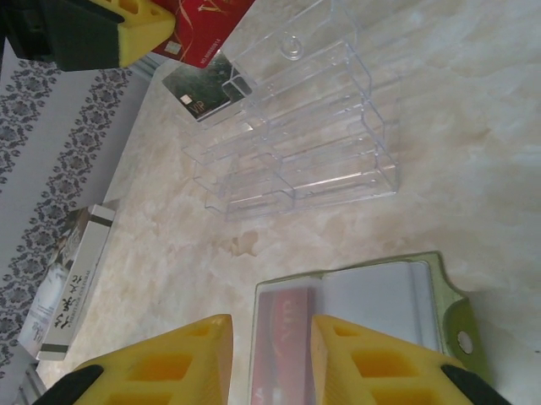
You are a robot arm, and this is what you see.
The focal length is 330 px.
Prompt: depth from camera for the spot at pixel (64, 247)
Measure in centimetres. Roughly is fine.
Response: 65 centimetres

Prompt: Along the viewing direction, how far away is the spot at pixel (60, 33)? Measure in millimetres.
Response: 162 millimetres

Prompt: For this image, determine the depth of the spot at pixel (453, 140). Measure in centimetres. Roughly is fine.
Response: 22 centimetres

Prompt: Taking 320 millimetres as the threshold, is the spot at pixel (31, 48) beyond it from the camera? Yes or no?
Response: no

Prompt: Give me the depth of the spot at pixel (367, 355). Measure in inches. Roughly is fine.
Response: 3 inches

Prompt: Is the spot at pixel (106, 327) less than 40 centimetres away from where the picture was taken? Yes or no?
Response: no

